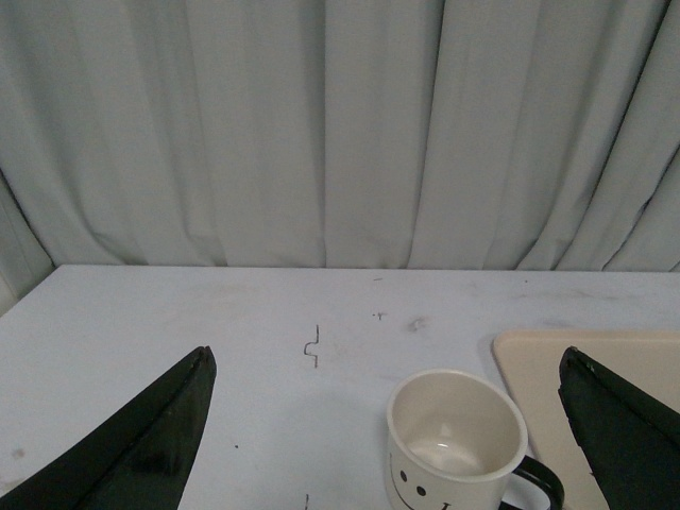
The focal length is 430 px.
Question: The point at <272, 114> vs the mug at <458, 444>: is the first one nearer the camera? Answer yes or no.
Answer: No.

